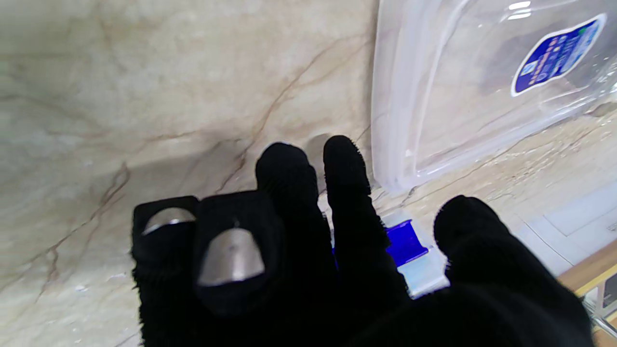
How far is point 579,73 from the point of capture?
0.615 feet

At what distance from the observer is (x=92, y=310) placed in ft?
0.553

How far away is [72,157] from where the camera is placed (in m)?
0.094

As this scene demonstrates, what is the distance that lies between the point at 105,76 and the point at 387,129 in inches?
5.06

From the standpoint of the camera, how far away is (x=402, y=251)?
7.69 inches

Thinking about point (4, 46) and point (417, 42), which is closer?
point (4, 46)

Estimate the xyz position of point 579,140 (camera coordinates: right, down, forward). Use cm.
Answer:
(31.3, -3.7, 29.8)

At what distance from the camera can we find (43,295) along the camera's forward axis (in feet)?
0.461

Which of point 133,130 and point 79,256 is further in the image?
point 79,256

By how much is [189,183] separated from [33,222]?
0.205 ft

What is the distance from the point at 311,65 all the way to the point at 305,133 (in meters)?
0.035

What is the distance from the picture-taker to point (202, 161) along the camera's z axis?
0.117m

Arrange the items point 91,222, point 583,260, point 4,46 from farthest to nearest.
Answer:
point 583,260 > point 91,222 > point 4,46

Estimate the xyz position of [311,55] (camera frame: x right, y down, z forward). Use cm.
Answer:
(0.1, -4.5, 10.1)

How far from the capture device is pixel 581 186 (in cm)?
50.4

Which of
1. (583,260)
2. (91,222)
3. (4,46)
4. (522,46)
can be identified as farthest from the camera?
(583,260)

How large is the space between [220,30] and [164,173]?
0.213 ft

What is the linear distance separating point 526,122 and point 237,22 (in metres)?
0.237

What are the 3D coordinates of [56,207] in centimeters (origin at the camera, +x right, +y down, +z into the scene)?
(-10.3, 1.4, 10.6)

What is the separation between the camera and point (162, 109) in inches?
3.71

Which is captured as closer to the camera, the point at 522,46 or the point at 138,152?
the point at 138,152

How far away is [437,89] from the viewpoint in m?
0.142

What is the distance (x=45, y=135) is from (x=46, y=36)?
0.034 metres
